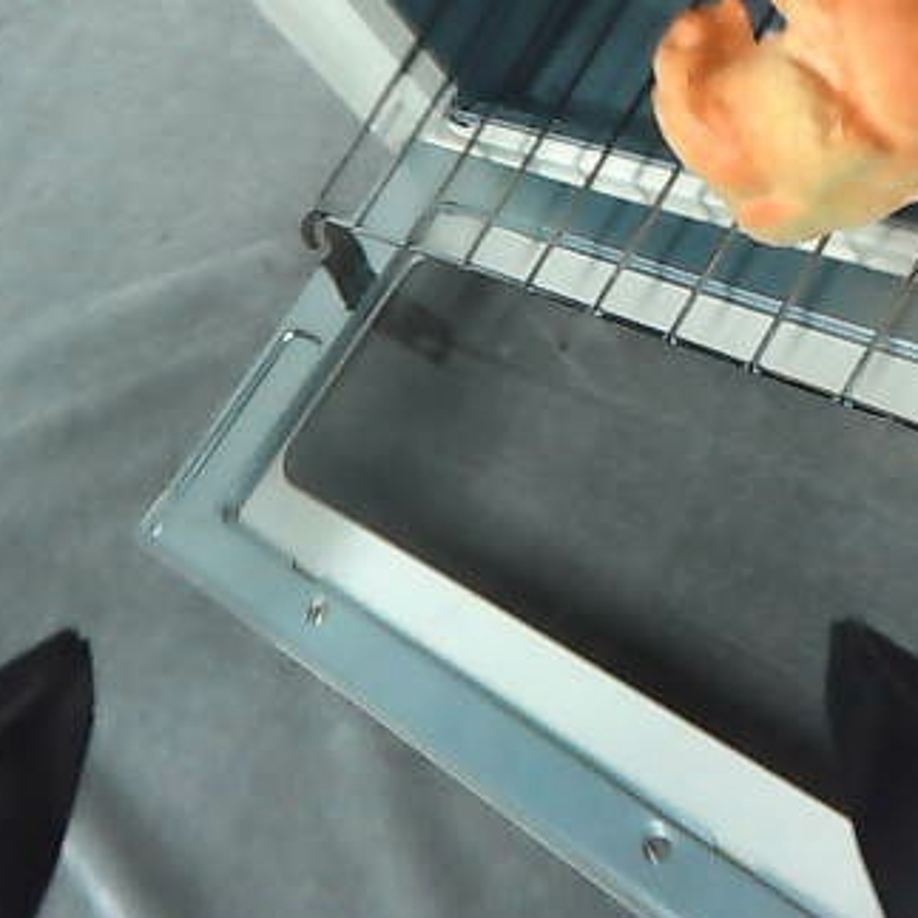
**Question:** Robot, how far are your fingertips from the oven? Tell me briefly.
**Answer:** 26.8 centimetres from the fingertips.

